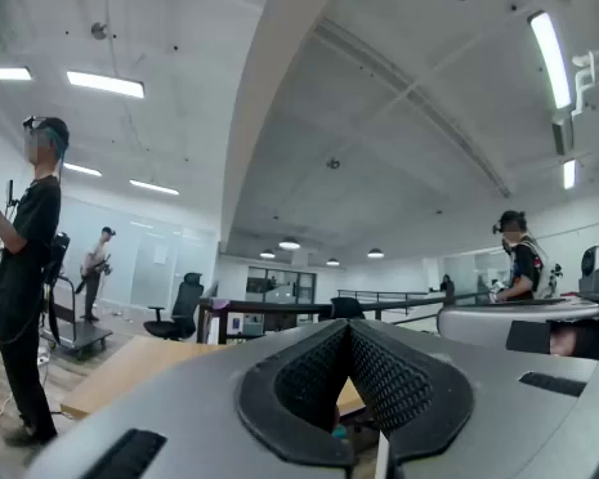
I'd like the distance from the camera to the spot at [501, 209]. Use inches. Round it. About 131 inches
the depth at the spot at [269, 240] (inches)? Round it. About 290 inches
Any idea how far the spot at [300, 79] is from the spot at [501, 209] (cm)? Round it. About 556 centimetres
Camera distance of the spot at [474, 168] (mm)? About 2687 millimetres
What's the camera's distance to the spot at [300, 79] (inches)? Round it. About 81 inches
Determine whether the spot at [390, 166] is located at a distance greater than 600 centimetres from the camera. No
